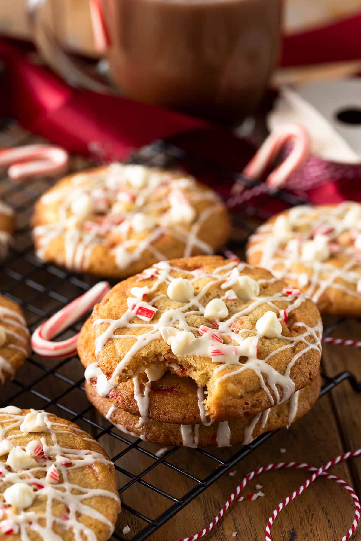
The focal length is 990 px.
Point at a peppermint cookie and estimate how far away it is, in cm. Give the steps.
Position in the image: (207, 427)
Edges: (105, 417), (311, 407)
Span in the image = √((311 − 105)² + (417 − 407)²) = 206 px
True span ≈ 7.5 cm
Depth = focal length × true span / span in the image = 990 × 7.5 / 206 = 36.0 cm
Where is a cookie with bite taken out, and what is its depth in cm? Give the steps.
Position in the image: (210, 334)
Edges: (91, 319), (320, 346)
Span in the image = √((320 − 91)² + (346 − 319)²) = 231 px
True span ≈ 8.4 cm
Depth = focal length × true span / span in the image = 990 × 8.4 / 231 = 36.0 cm
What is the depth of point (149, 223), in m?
0.453
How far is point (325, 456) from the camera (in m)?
0.380
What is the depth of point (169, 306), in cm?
37.1
